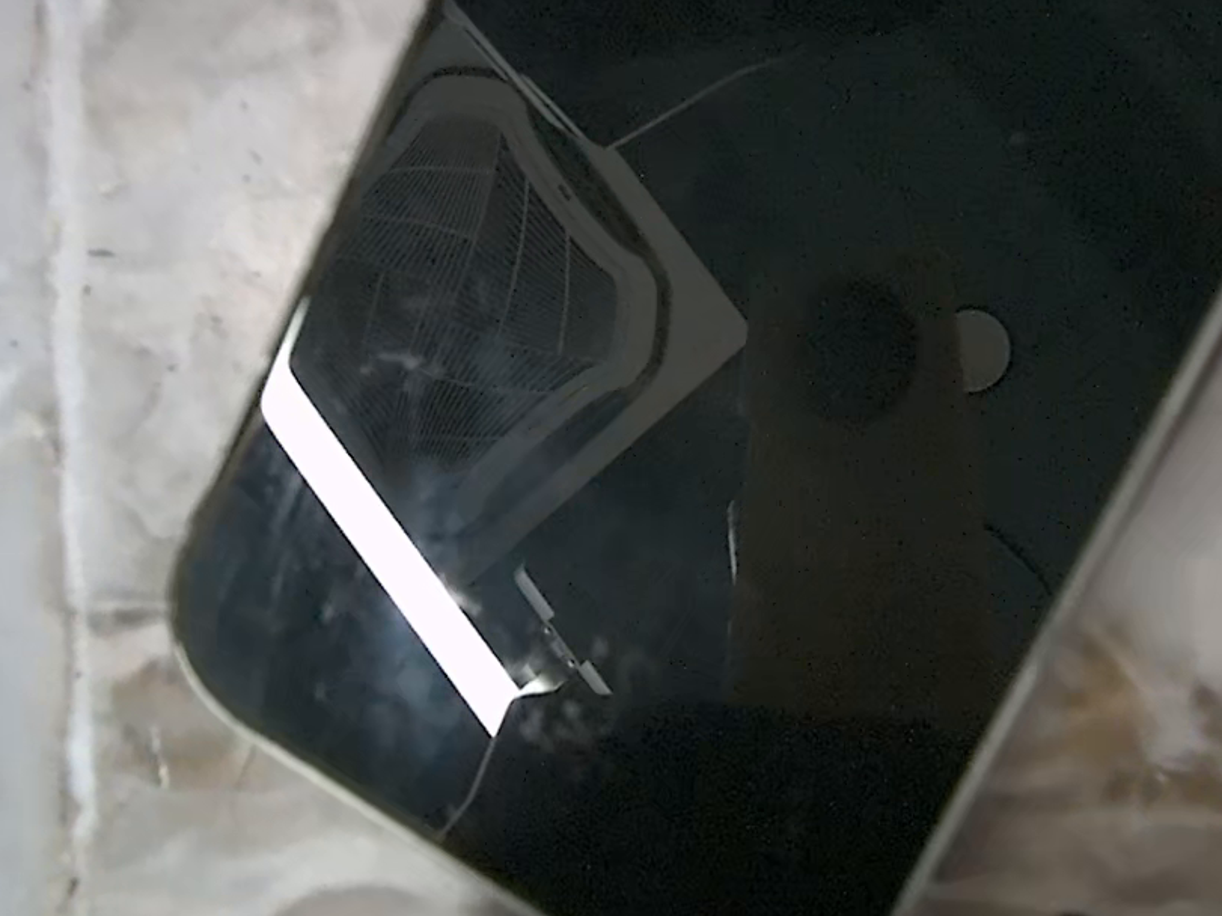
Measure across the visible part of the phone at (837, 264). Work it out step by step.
Physical size ≈ 8.0 cm
Opposite edges: (403, 61), (1156, 414)
Apparent size = √((1156 − 403)² + (414 − 61)²) = 832 px
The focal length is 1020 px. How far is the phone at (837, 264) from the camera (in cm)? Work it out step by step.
Distance = focal length × physical size ÷ apparent size = 1020 × 8.0 ÷ 832 = 9.8 cm
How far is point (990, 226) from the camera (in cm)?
9.0
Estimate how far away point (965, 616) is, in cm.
9.4
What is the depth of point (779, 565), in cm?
9.6
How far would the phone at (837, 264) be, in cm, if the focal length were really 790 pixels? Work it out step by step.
Distance = focal length × physical size ÷ apparent size = 790 × 8.0 ÷ 832 = 7.6 cm
